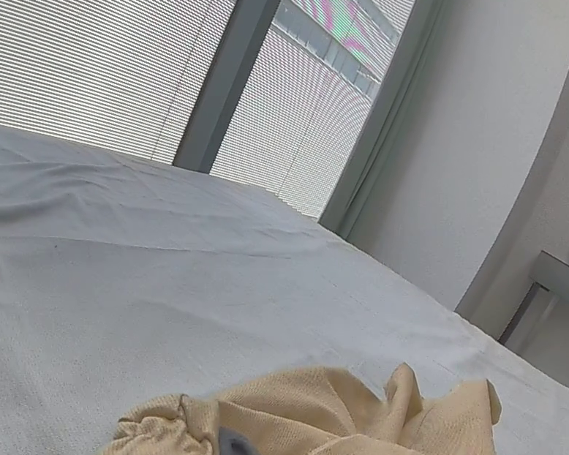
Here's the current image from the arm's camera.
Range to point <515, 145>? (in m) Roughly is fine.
roughly 1.84 metres
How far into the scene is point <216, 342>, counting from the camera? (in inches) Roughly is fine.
roughly 16 inches
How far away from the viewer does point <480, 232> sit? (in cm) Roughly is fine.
roughly 191 centimetres
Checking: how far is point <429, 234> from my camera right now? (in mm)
roughly 2036 millimetres
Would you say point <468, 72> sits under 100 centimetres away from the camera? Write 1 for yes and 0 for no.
0
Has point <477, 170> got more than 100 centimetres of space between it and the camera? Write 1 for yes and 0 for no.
1
